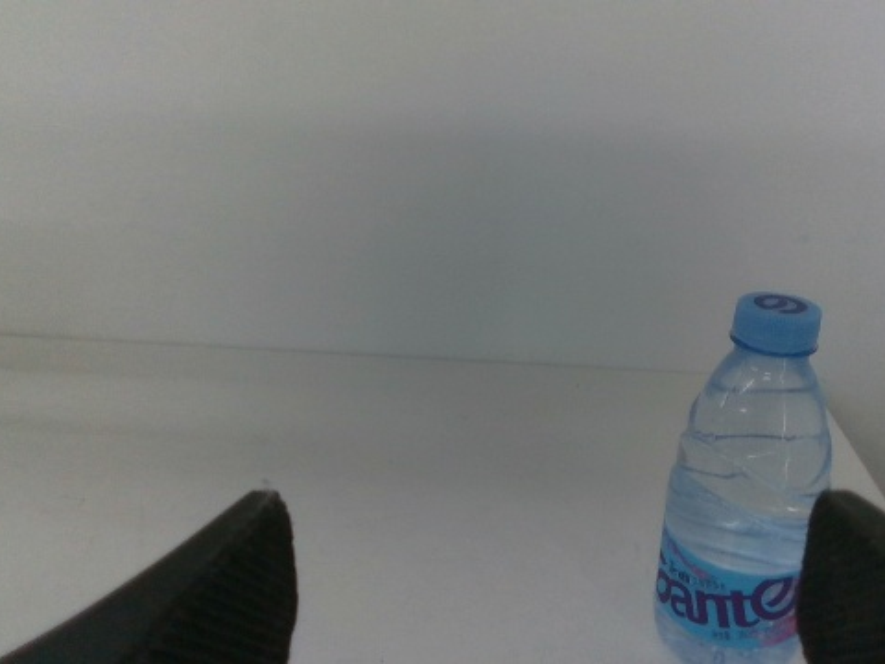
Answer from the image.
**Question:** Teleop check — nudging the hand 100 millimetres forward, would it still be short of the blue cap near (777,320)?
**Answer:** yep

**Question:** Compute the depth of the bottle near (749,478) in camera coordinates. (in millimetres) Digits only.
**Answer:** 325

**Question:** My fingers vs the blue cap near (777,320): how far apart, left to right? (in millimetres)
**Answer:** right 93

